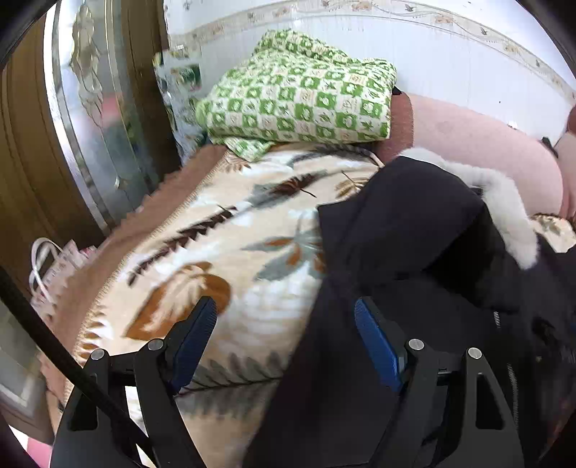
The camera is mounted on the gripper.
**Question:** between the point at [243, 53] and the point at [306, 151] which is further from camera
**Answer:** the point at [243, 53]

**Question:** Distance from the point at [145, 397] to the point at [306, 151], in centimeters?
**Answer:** roughly 56.0 cm

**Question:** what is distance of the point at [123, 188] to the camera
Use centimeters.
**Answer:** roughly 68.1 cm

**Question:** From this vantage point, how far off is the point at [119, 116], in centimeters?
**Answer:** roughly 56.2 cm

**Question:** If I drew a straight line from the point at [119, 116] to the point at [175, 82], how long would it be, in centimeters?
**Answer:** roughly 25.5 cm

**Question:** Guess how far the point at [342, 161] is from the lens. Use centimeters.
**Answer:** roughly 49.0 cm

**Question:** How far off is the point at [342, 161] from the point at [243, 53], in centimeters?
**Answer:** roughly 64.6 cm

